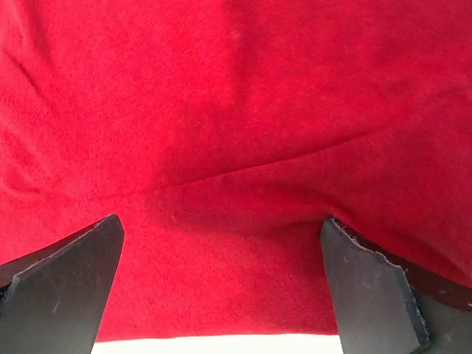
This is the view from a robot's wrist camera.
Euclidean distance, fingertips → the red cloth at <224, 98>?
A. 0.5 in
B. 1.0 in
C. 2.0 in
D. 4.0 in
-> C
